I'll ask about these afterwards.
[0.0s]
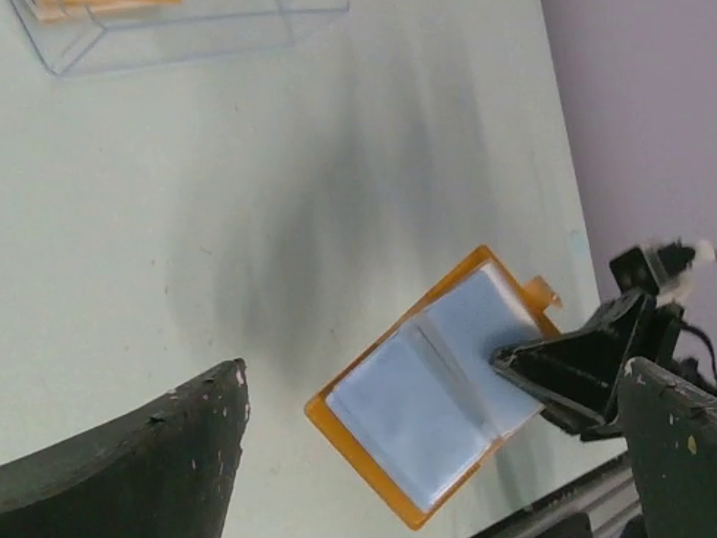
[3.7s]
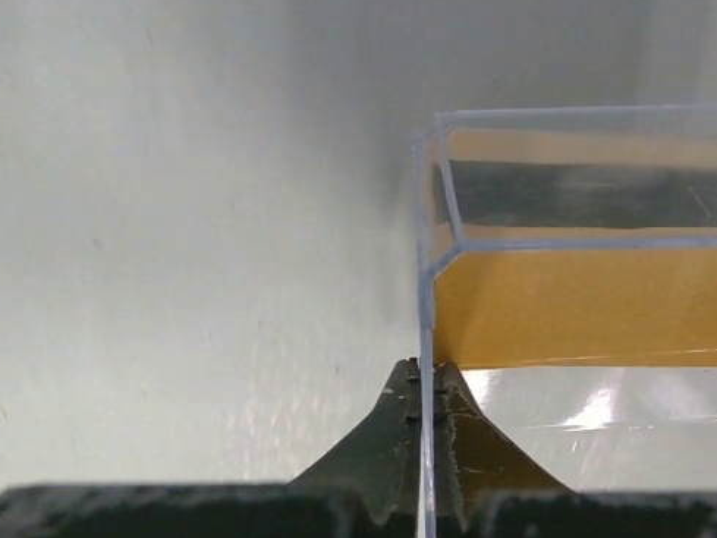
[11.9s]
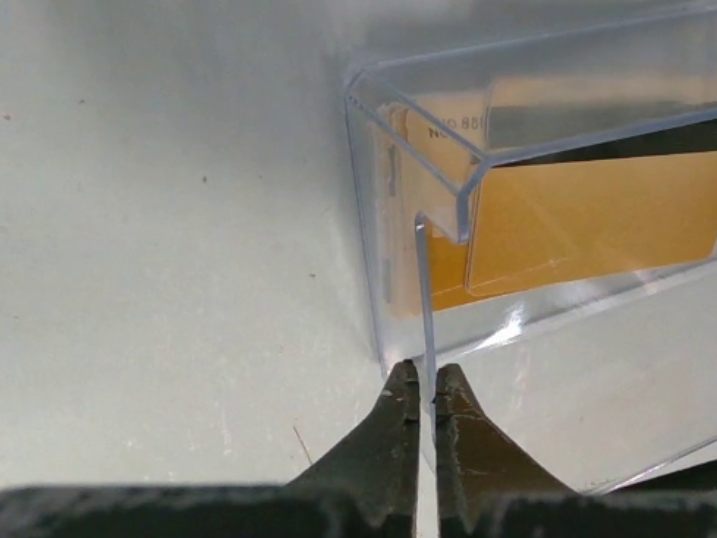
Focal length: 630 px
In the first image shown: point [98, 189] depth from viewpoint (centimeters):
37.0
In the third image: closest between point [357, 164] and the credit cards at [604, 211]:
point [357, 164]
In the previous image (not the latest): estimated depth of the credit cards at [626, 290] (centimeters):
13.2
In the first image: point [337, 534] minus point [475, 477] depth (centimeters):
-11.3
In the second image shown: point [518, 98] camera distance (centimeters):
15.1
